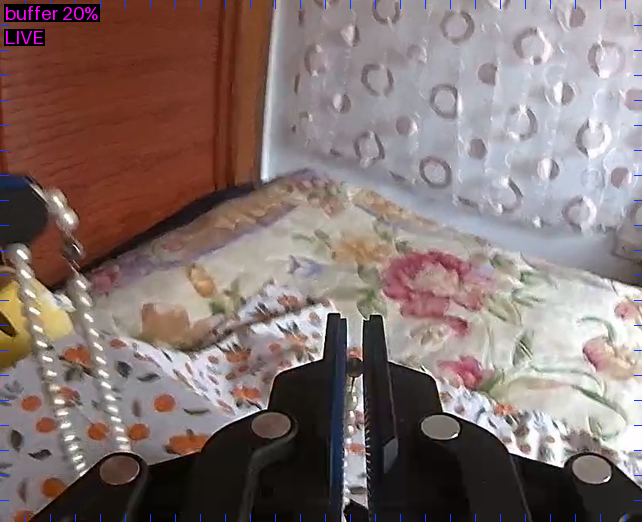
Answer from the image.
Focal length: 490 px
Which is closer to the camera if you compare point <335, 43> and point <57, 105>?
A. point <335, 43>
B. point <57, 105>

B

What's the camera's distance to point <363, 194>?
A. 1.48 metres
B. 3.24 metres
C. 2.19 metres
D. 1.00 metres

A

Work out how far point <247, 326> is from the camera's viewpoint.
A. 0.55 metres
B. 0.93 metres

B

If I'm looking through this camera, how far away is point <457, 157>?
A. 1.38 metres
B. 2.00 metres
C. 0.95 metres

B

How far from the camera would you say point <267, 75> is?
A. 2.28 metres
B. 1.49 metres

A

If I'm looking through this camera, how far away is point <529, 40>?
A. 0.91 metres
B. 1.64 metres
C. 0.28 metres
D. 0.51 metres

B

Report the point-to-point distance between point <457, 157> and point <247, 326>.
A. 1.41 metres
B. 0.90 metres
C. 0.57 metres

A

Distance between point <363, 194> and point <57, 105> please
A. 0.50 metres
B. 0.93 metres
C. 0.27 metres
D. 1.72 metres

B

